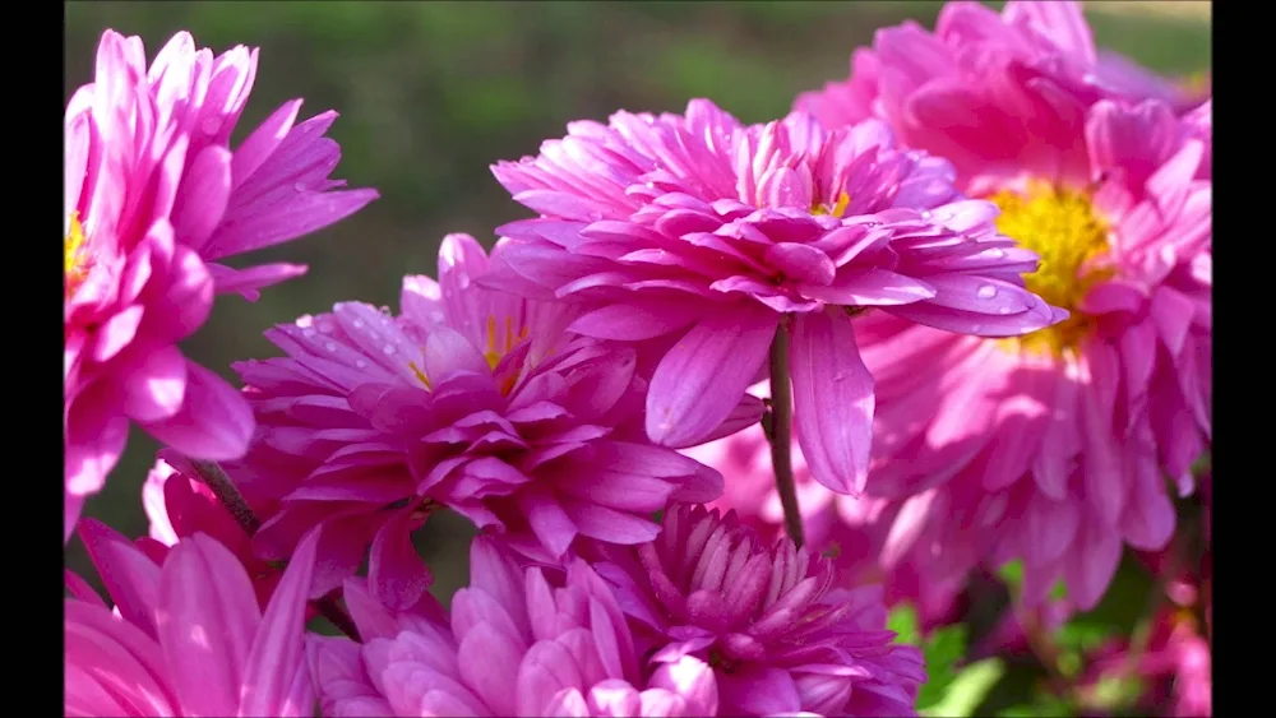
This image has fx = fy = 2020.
> I need the length of the pale pink flower at (x=759, y=258). [millimeters] Don't use digits.
Fifty-four millimetres.
> Which is nearer in depth, the pink petal at (x=831, y=401) or the pink chrysanthemum flower at (x=1077, y=376)?
The pink petal.
> how wide the pink petal at (x=831, y=401) is in millimeters? Don't use digits.
Eight millimetres.
> How far does the pink petal at (x=831, y=401) sit from the pale pink flower at (x=759, y=258) in millimeters? Don't use digits.
Fifteen millimetres.
> Check the length of the pink chrysanthemum flower at (x=1077, y=376). [millimeters] Don't use digits.
Seventy-two millimetres.
> Estimate the camera's range to the pale pink flower at (x=759, y=258). [millimeters] Don't use digits.
One hundred ninety-two millimetres.
> how far away is the green stem at (x=782, y=434) from the camera in this shot
[millimeters] Don't use digits.
Two hundred eight millimetres.
